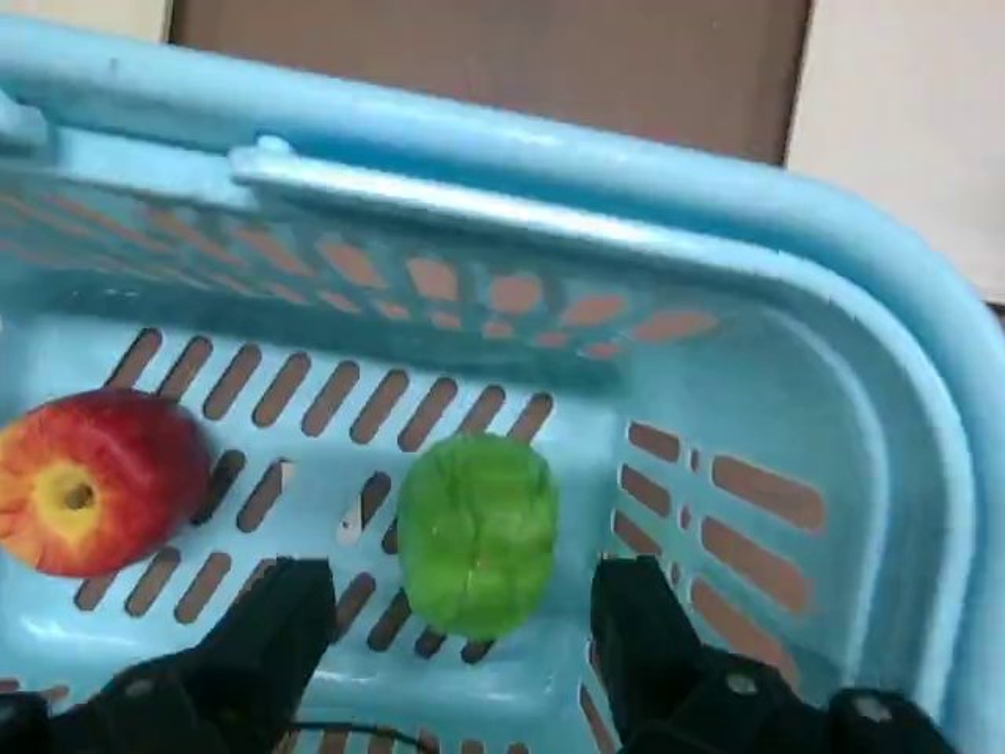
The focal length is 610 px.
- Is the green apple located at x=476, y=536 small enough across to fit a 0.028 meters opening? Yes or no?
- no
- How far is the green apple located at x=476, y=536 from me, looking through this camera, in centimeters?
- 20.6 centimeters
